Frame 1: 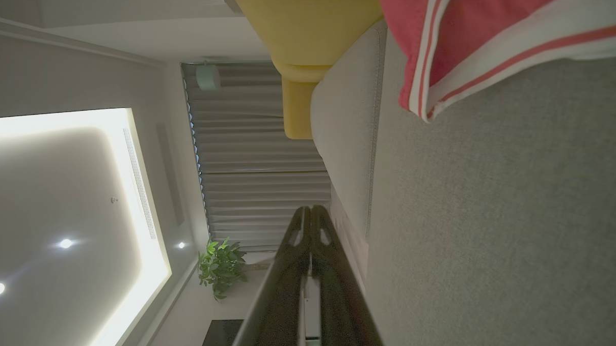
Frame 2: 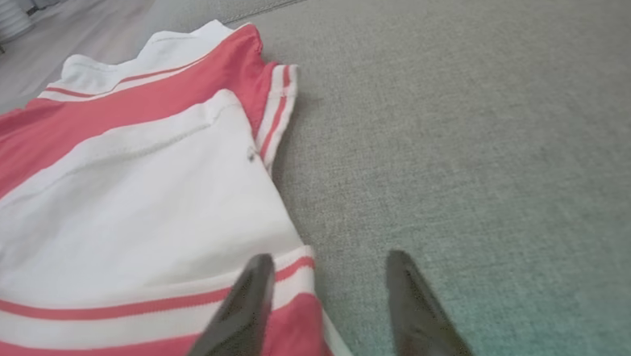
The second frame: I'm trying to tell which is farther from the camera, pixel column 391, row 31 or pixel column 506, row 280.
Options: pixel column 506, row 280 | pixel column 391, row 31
pixel column 391, row 31

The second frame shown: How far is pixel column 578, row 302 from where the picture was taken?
0.1 meters

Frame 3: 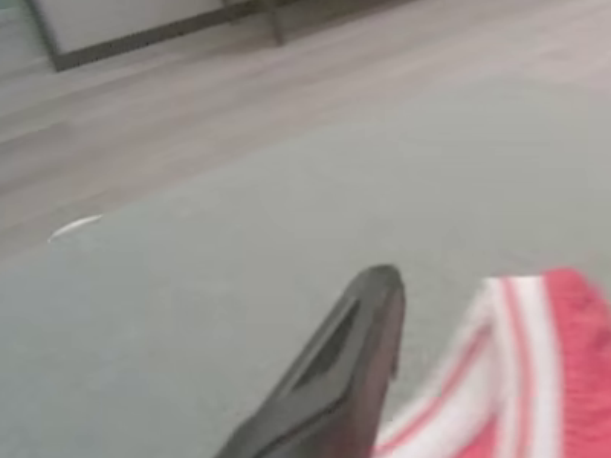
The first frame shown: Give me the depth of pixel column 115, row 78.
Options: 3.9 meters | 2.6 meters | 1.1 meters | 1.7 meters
2.6 meters

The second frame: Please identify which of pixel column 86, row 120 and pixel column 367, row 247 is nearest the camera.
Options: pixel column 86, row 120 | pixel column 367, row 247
pixel column 367, row 247

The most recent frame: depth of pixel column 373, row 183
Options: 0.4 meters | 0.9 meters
0.4 meters

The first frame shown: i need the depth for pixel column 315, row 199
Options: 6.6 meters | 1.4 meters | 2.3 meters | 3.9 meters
3.9 meters

